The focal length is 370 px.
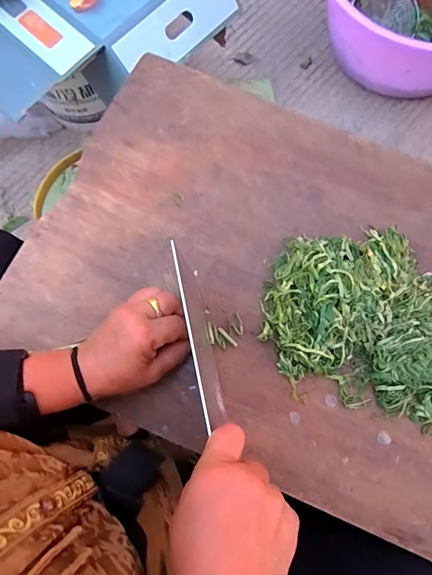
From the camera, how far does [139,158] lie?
45.6 centimetres

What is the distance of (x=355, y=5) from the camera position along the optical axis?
0.804 meters

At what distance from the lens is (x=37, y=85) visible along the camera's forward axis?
634 millimetres

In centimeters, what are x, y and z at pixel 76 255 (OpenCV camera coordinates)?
(-14.7, -3.0, 43.0)

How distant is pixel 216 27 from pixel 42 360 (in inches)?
25.16

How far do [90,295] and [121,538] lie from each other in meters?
0.244

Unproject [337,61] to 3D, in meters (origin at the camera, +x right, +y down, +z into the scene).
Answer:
(0.303, -0.541, 0.933)

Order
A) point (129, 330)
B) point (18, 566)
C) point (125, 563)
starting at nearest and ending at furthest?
point (18, 566), point (125, 563), point (129, 330)

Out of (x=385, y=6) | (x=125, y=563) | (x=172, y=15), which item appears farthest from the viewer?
(x=385, y=6)

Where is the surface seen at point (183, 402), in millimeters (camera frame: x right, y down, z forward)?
(-30, 117, 366)

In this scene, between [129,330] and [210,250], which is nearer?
[129,330]

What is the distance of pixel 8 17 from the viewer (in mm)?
664

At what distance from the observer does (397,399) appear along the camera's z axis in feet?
1.095

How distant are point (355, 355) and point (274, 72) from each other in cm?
82.3

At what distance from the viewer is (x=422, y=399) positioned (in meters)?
0.336

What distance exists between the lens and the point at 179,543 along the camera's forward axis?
0.676 ft

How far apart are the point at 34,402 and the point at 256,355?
19.9 centimetres

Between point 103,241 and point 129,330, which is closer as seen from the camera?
point 129,330

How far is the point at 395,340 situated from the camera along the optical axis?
1.135 feet

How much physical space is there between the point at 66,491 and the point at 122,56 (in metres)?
0.645

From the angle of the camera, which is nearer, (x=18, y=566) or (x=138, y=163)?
(x=18, y=566)

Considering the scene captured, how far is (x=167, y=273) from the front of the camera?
409 mm

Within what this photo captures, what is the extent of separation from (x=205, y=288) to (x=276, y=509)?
231mm
